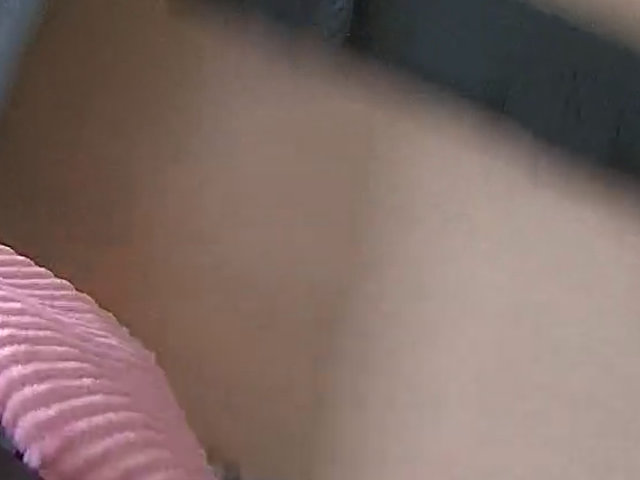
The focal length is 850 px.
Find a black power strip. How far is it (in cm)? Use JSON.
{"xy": [536, 82], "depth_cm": 44.9}
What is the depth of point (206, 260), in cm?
49.2
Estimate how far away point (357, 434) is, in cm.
48.5
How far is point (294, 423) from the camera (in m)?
0.489
